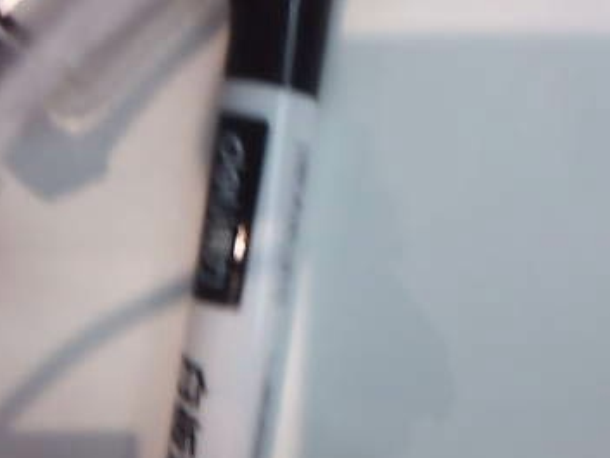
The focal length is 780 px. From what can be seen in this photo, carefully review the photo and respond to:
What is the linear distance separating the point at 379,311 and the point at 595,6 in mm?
62

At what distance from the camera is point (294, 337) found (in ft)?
0.444

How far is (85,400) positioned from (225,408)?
0.086 feet

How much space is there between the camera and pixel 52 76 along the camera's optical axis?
11.5 centimetres

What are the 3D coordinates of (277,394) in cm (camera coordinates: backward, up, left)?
(-13.6, -2.9, 0.5)

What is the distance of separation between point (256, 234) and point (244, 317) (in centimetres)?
1.4

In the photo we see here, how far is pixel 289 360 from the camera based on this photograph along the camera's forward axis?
13.5 cm

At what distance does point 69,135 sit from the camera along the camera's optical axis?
13.8cm

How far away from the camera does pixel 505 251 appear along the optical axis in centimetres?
13.1

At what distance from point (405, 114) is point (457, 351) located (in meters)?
0.041

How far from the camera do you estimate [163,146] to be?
13.6 centimetres

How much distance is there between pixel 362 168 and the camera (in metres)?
0.133

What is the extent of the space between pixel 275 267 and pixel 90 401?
41mm

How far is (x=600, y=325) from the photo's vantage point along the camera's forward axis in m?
0.130

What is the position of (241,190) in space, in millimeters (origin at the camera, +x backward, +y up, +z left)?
(-126, 6, 10)

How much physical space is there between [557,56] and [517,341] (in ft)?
0.159

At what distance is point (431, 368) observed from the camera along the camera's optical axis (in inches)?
5.24

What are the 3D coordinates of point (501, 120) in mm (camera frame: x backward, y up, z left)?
(-130, 18, -33)
